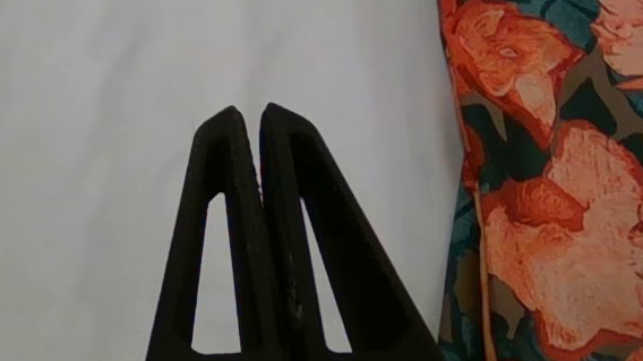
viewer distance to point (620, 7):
0.371 m
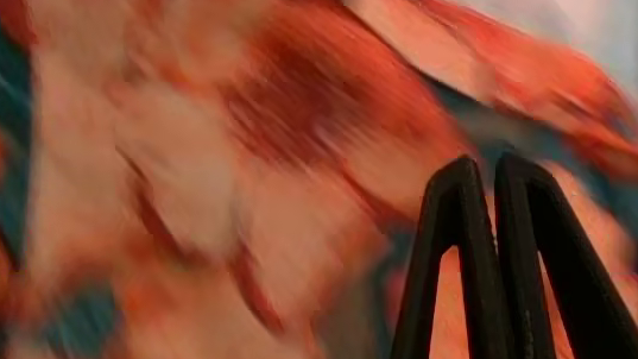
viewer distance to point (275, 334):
0.220 m
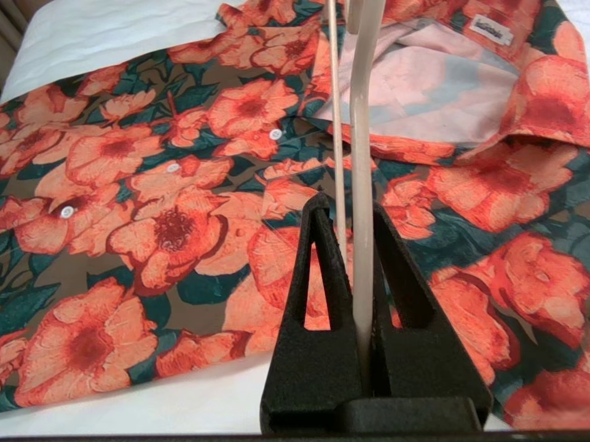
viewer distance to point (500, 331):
0.210 m
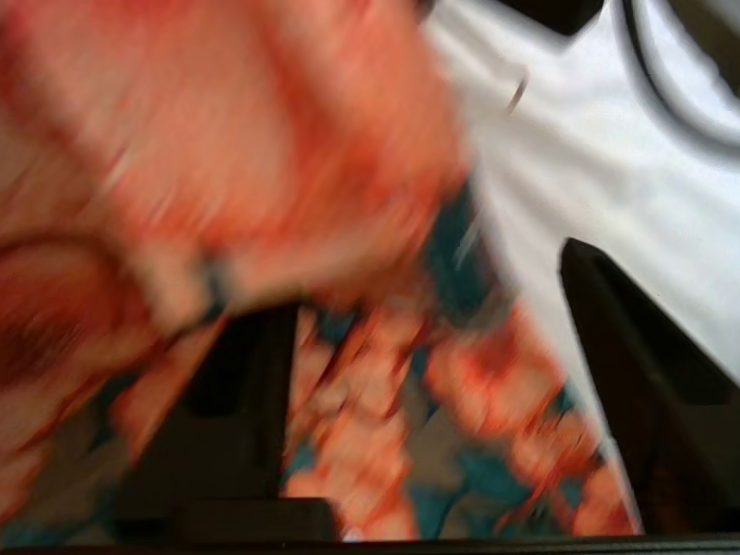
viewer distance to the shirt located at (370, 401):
0.341 m
